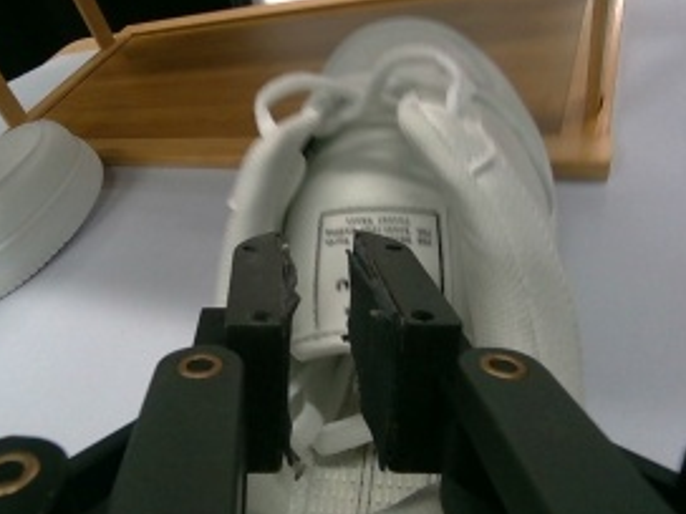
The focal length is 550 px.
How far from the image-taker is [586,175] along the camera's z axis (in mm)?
260

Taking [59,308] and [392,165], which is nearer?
[392,165]

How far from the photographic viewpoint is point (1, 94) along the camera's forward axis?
0.436 meters

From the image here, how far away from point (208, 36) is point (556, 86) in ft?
1.047

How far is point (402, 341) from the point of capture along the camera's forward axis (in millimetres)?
75

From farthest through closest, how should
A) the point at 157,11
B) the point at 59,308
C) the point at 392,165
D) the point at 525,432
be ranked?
the point at 157,11
the point at 59,308
the point at 392,165
the point at 525,432

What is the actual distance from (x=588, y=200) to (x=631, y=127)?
0.178ft

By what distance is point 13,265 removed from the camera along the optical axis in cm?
29.7

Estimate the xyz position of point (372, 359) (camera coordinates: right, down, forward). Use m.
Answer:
(0.004, 0.015, 0.085)

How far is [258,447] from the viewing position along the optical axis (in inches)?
3.07

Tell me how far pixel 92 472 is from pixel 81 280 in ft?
0.871

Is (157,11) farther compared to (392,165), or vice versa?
(157,11)

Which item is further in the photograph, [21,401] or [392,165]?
[21,401]

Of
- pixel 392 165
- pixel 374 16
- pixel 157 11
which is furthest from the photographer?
pixel 157 11

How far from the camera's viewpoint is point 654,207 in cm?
24.3

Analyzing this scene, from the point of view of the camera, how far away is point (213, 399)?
63 mm

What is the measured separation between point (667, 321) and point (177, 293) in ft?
0.678

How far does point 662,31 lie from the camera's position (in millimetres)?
326

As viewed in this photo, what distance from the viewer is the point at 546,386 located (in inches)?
2.70

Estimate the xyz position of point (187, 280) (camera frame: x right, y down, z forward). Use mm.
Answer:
(-80, 12, 276)

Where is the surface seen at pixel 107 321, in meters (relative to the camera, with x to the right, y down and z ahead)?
(-0.121, 0.033, 0.269)

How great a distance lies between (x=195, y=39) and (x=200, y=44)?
0.019 m

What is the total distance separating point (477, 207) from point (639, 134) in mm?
209
